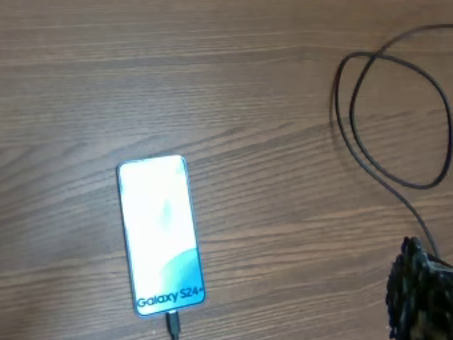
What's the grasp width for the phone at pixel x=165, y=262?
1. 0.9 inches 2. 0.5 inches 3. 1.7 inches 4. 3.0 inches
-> 4
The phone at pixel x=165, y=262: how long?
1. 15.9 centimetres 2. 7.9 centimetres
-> 1
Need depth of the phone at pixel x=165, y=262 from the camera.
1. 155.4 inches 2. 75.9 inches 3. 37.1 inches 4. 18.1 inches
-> 4
